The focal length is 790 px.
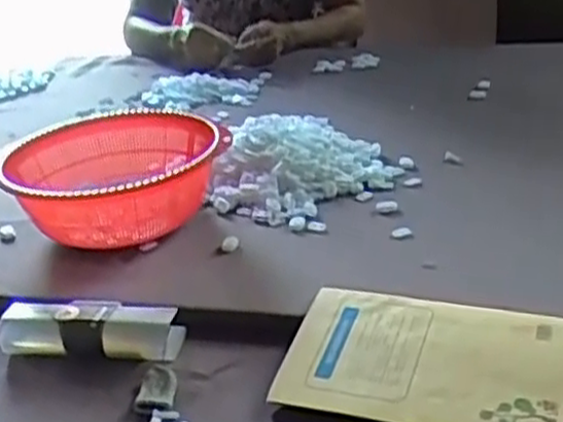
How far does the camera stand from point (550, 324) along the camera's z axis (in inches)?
24.10

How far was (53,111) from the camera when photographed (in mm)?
1351

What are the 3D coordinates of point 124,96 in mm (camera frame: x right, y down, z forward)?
(-279, -204, 1399)

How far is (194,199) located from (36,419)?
0.27 m

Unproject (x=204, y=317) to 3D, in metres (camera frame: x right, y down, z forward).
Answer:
(-0.069, 0.095, 0.702)

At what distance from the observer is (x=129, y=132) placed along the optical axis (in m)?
0.94

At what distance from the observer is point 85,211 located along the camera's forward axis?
2.675 feet

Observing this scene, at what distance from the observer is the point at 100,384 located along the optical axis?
0.65 m

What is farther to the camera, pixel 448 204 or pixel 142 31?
pixel 142 31

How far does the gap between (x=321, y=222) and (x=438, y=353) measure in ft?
0.90

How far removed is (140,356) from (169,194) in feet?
0.56

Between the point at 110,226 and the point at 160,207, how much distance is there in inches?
2.77

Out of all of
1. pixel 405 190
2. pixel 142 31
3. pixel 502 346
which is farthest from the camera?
pixel 142 31

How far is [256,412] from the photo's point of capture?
598 mm

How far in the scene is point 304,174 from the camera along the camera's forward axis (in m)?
0.92

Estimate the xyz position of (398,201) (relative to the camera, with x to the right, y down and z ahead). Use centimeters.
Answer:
(12.8, -1.1, 86.1)

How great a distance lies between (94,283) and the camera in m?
0.82

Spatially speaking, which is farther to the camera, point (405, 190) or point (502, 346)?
point (405, 190)

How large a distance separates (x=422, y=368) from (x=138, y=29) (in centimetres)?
133.7

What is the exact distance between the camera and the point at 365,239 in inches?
33.01

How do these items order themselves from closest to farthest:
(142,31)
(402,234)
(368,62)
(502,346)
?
(502,346), (402,234), (368,62), (142,31)

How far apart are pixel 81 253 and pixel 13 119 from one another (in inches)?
23.03

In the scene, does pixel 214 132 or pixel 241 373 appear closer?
pixel 241 373
